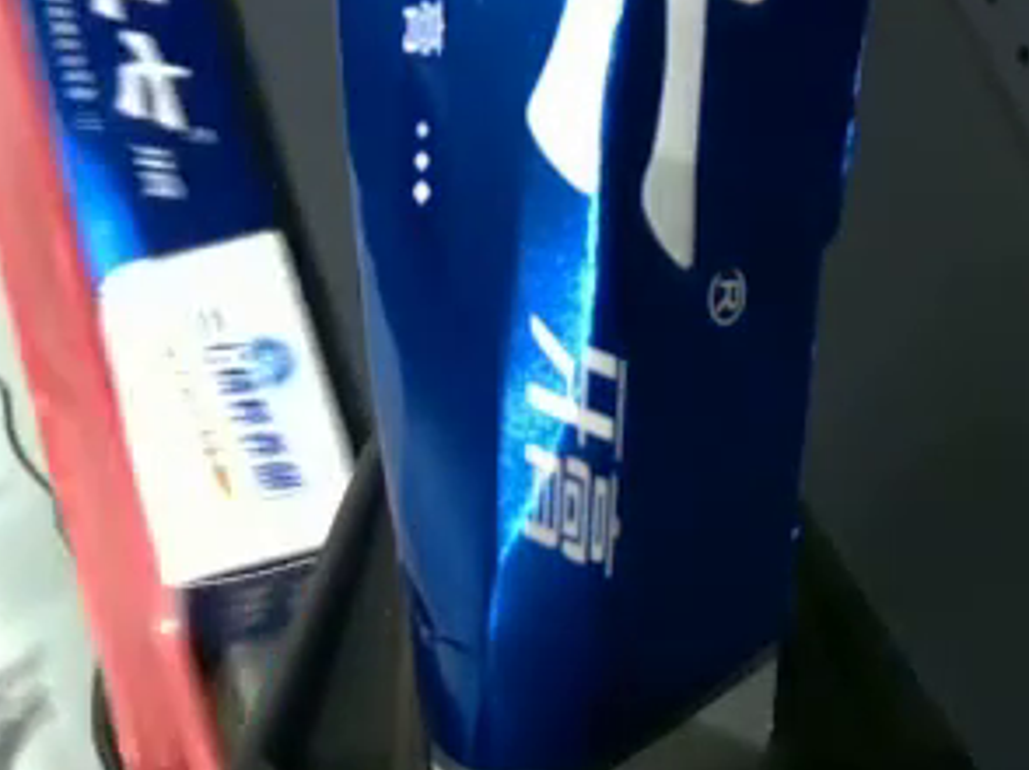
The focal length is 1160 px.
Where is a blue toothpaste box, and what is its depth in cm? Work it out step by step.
Pixel: (239, 453)
Edges: (88, 259), (274, 212)
Size in pixels = √((274 - 88)² + (259 - 212)²) = 192 px
Actual size ≈ 3.9 cm
Depth = focal length × actual size / size in pixels = 1160 × 3.9 / 192 = 23.6 cm
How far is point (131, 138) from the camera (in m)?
0.24
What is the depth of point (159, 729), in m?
0.27
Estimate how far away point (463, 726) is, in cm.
7.4
